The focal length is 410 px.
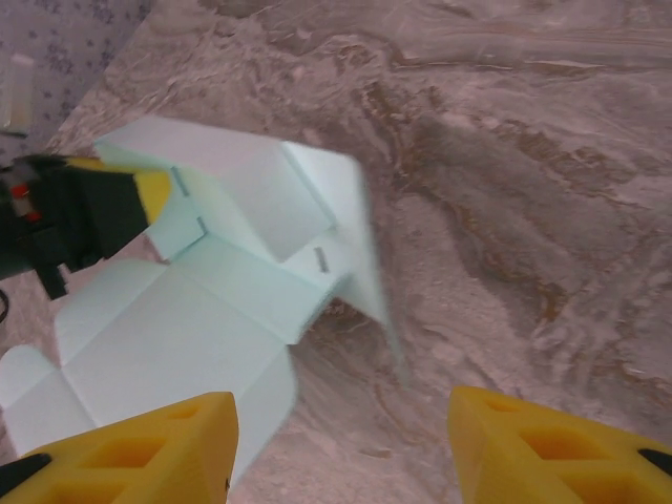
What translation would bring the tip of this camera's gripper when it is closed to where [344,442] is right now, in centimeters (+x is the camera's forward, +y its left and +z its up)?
(22.3, -0.5, -11.2)

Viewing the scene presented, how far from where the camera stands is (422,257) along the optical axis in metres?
0.359

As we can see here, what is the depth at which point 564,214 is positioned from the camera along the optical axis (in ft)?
1.103

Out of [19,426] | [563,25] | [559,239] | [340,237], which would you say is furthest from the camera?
[563,25]

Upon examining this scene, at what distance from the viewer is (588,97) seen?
37.3cm

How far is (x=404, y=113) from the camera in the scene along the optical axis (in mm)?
432

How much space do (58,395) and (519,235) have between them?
35.7 cm

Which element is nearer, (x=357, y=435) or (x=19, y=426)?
(x=19, y=426)

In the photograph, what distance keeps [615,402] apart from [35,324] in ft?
1.885

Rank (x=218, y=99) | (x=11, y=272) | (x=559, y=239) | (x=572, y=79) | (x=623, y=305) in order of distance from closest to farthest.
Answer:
(x=11, y=272), (x=623, y=305), (x=559, y=239), (x=572, y=79), (x=218, y=99)

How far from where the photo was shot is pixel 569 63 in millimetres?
395

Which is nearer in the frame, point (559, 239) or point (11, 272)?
point (11, 272)

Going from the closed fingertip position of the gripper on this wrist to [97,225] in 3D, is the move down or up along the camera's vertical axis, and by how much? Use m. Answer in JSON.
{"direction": "up", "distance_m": 0.052}

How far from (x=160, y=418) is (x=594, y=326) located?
0.312 metres

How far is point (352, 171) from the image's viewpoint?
161mm

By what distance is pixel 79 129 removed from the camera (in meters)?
0.613

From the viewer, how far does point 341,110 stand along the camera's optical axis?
461 millimetres

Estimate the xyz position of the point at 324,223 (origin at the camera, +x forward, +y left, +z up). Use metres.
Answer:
(0.187, 0.006, 0.013)

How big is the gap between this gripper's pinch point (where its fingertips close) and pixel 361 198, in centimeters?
9.5

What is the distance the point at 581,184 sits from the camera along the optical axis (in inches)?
13.46

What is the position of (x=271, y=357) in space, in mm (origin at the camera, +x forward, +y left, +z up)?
(224, 36, -57)

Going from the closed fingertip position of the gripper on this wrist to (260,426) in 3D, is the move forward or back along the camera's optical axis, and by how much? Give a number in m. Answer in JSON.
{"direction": "forward", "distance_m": 0.104}

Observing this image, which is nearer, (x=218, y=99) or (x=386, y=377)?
(x=386, y=377)

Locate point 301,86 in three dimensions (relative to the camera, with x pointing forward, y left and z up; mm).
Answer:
(498, 43, 202)

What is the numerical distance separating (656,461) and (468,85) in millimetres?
424

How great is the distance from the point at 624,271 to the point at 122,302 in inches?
14.75

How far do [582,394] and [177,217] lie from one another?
1.039 ft
